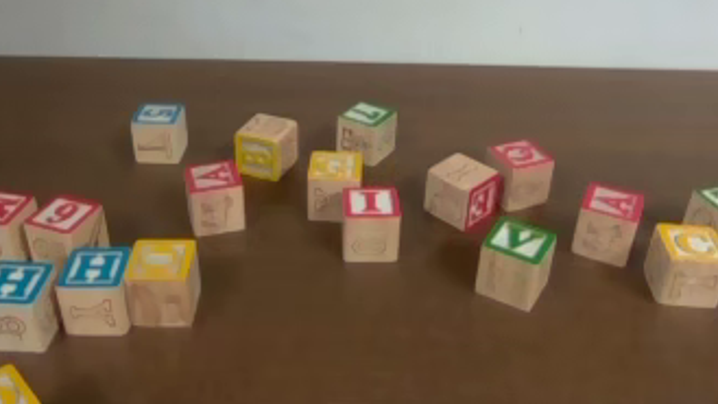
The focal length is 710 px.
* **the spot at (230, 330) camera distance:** 35.1 centimeters
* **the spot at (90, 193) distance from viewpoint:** 45.1 centimeters
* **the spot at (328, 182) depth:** 41.5 centimeters
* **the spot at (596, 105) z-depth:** 57.6 centimeters
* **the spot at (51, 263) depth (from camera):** 34.1 centimeters
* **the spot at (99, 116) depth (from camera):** 54.3 centimeters
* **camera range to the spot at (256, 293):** 37.5 centimeters
